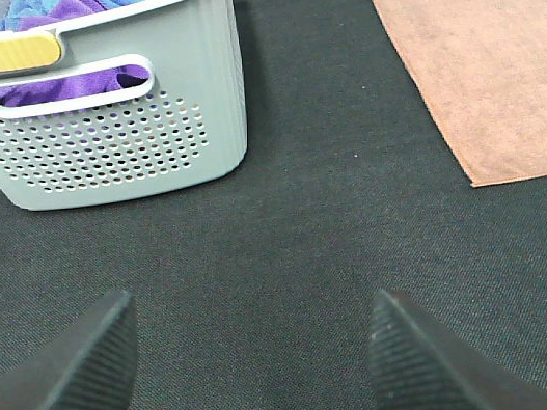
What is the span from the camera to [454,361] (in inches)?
3.46

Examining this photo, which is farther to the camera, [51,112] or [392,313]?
[51,112]

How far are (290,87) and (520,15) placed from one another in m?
0.276

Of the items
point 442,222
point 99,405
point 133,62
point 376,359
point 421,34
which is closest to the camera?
point 99,405

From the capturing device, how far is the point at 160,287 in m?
0.409

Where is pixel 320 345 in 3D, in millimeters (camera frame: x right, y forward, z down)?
(33, 369, 99)

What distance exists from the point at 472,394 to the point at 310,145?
42.2 cm

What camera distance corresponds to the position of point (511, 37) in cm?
56.4

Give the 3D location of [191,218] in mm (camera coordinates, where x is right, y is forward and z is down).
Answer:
(-72, 449, 12)

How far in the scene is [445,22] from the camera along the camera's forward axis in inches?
23.32

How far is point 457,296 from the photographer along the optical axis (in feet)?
1.262

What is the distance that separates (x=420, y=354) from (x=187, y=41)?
0.994 feet

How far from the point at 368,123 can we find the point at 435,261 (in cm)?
16.2

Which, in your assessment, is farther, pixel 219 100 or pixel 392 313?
pixel 219 100

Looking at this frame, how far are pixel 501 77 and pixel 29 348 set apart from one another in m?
0.497

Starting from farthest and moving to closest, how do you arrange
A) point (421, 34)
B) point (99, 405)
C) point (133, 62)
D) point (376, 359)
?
point (421, 34), point (133, 62), point (376, 359), point (99, 405)

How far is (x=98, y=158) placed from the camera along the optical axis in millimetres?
416

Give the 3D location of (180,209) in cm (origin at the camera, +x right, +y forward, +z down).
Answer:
(-8.4, 45.7, 0.4)

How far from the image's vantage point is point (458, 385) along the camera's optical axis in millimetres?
81

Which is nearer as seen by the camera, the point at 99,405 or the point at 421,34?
the point at 99,405

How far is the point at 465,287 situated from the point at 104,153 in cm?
29.9

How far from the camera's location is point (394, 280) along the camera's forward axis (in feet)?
1.298

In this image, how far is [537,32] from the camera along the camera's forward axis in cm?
56.6
